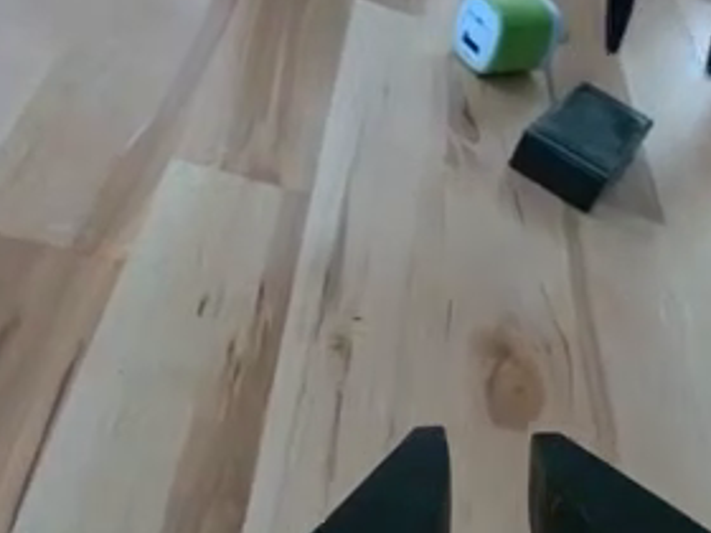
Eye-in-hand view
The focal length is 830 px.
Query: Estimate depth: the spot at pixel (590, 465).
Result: 0.090 m, roughly.
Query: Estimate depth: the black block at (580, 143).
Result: 0.303 m, roughly.
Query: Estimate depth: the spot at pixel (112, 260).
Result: 0.222 m, roughly.
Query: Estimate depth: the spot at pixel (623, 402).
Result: 0.234 m, roughly.
